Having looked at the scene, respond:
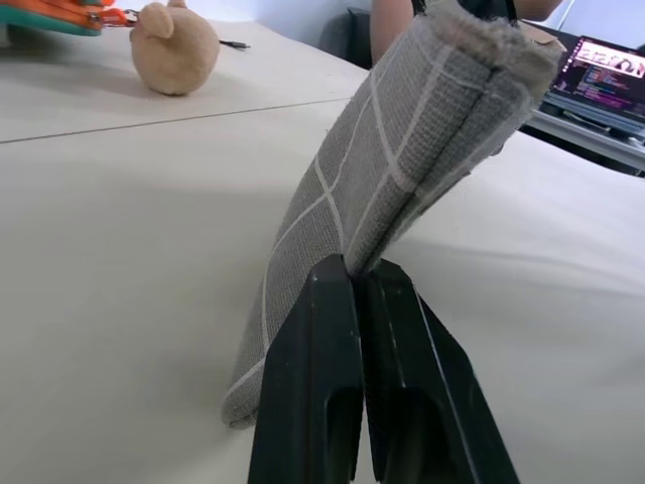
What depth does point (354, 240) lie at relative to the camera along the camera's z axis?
0.076 metres

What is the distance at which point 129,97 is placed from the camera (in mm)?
317

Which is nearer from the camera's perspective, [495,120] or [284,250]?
[495,120]

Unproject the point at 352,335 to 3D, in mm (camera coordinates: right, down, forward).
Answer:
(5, 15, 63)

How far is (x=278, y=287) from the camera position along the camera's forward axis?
0.121 meters

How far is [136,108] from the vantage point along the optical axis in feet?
0.991

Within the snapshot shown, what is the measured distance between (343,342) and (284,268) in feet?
0.203

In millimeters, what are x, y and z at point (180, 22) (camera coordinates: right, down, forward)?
(-113, -180, 319)

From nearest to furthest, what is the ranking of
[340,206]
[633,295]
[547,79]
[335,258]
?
[547,79]
[335,258]
[340,206]
[633,295]

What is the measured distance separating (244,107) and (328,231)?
0.300 meters

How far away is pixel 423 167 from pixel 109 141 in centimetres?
24.4

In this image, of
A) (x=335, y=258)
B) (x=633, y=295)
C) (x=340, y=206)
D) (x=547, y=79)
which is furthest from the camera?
(x=633, y=295)

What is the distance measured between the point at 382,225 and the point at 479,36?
1.29 inches

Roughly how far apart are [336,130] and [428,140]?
0.071 m

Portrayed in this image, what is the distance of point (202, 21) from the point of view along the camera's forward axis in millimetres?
340

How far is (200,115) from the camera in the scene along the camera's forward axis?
1.069ft

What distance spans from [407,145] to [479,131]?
1.1 centimetres

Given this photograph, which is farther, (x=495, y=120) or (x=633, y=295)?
(x=633, y=295)

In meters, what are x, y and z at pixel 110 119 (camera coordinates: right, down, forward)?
(-0.147, -0.087, 0.275)

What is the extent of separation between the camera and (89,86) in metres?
0.313

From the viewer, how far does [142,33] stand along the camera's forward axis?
31.3 centimetres

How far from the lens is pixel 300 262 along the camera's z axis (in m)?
0.116

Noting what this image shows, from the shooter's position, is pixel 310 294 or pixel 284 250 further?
pixel 284 250
